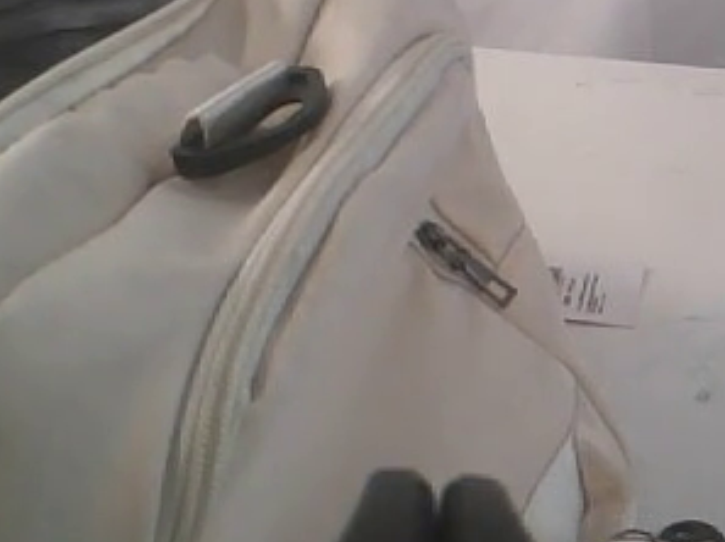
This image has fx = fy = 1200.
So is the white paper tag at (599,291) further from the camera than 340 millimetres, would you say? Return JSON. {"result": true}
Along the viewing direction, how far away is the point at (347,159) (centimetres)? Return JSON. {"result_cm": 30.4}
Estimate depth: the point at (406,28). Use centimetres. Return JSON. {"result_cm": 35.5}
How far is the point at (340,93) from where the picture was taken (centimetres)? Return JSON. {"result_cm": 32.5}
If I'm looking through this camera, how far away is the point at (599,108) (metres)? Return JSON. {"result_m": 0.688}
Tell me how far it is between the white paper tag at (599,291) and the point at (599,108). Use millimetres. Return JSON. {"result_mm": 187}
